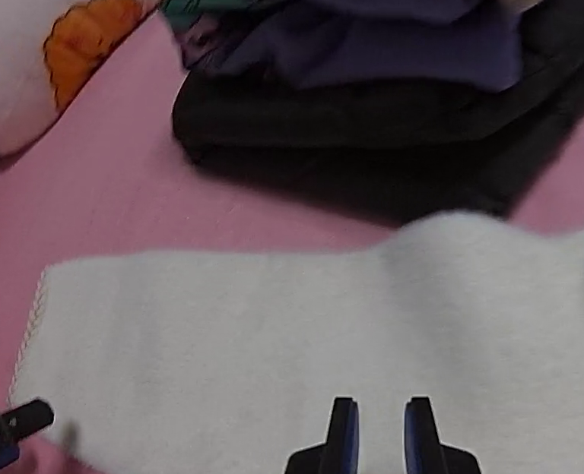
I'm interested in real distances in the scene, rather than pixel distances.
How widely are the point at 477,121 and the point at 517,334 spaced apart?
0.111 m

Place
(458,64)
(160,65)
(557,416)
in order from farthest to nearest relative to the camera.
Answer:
(160,65)
(458,64)
(557,416)

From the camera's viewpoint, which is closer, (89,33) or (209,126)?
(209,126)

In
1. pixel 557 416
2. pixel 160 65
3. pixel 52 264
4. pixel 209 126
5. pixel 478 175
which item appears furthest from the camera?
pixel 160 65

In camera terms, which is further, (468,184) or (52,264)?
(52,264)

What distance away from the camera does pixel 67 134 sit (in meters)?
0.527

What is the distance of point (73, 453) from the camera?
279 millimetres

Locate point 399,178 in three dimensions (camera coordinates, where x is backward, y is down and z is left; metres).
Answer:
(-0.267, -0.035, -0.062)

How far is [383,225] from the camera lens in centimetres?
29.1

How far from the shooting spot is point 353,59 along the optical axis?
240 mm

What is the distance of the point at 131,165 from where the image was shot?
0.422 metres

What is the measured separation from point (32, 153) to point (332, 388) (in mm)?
520

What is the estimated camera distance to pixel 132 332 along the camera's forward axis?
308 millimetres

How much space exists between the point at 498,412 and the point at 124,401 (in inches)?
9.04

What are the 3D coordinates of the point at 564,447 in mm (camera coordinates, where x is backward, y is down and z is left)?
(-165, 93, -119)

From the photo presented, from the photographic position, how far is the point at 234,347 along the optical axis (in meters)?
0.274

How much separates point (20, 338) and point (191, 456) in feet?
0.733

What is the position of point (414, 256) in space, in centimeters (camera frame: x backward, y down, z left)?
(-24.5, 1.0, -6.5)

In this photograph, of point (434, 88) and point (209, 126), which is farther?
point (209, 126)

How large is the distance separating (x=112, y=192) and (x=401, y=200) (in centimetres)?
27.1

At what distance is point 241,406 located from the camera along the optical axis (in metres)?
0.251

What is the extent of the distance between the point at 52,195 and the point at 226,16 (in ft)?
0.984

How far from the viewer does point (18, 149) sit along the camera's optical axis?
0.567 m
